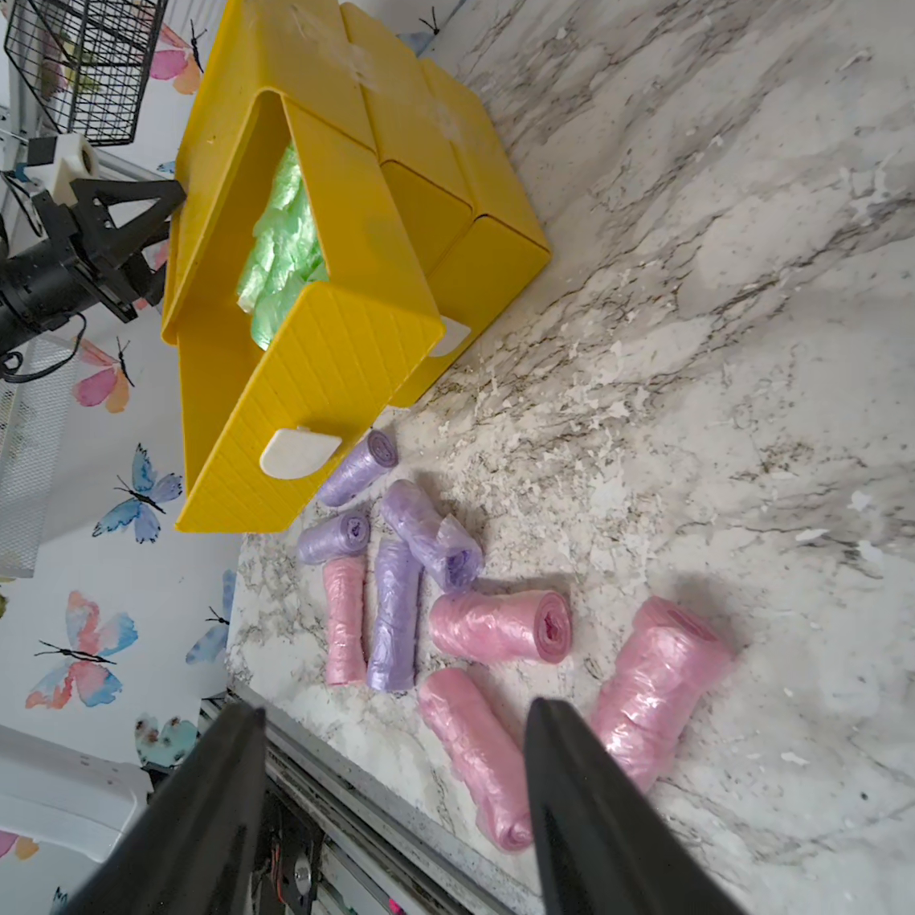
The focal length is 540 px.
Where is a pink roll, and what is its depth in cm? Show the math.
Pixel: (485, 628)
Endpoints: (430, 627), (570, 627)
Size in the image = 570 - 430 = 140 px
Actual size ~ 9.4 cm
Depth = focal length * actual size / size in the image = 540 * 9.4 / 140 = 36.3 cm
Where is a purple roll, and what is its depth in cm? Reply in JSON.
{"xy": [373, 458], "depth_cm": 49.3}
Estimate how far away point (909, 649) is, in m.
0.201
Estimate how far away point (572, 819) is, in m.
0.074
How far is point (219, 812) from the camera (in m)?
0.074
